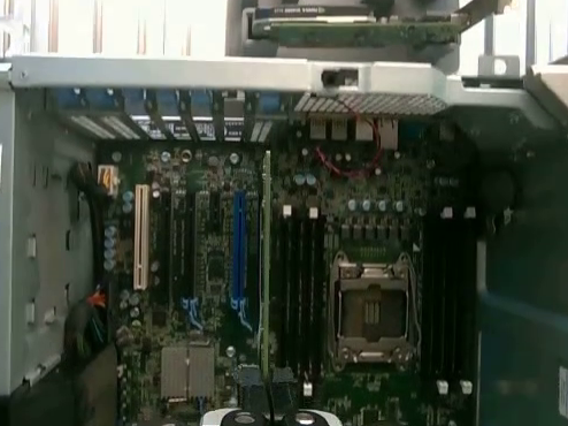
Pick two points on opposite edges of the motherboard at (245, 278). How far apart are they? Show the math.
Physical size ~ 32.0 cm
Edges: (104, 275), (476, 284)
Size in pixels = sqrt((476 - 104)**2 + (284 - 275)**2) = 372 px
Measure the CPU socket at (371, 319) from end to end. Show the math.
Physical size ~ 8.4 cm
Edges: (371, 264), (371, 362)
Size in pixels = 362 - 264 = 98 px
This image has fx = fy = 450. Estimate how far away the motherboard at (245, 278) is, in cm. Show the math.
Depth = focal length * physical size / size in pixels = 450 * 32.0 / 372 = 38.7 cm
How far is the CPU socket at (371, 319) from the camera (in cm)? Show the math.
Depth = focal length * physical size / size in pixels = 450 * 8.4 / 98 = 38.6 cm
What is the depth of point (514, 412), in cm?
33.6
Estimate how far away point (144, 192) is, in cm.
37.3
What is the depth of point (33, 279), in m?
0.27
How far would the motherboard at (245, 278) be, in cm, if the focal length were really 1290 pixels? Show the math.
Depth = focal length * physical size / size in pixels = 1290 * 32.0 / 372 = 111.0 cm
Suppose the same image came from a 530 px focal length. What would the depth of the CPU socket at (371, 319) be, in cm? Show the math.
Depth = focal length * physical size / size in pixels = 530 * 8.4 / 98 = 45.4 cm
